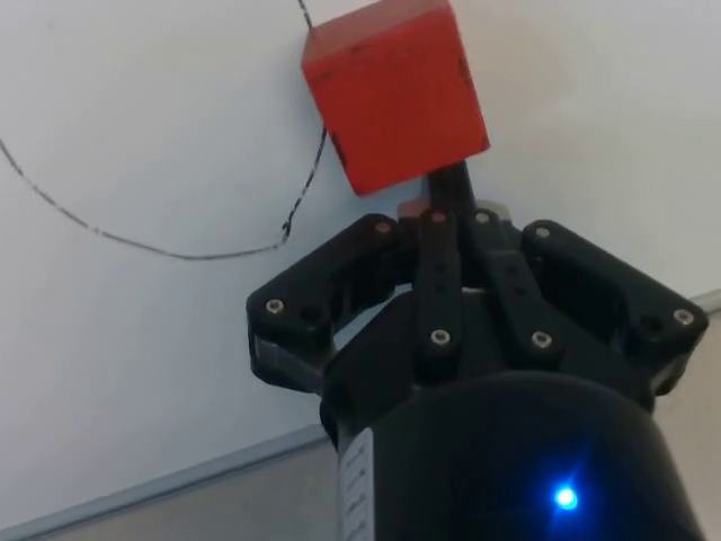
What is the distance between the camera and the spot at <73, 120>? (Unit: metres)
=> 0.271 metres, roughly.
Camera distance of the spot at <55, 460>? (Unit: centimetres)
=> 37.5 centimetres or so.
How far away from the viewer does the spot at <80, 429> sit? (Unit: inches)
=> The depth is 14.3 inches.
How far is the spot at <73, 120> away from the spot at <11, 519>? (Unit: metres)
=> Just about 0.257 metres.
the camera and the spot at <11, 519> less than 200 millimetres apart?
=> No.
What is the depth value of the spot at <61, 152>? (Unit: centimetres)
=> About 27.8 centimetres.
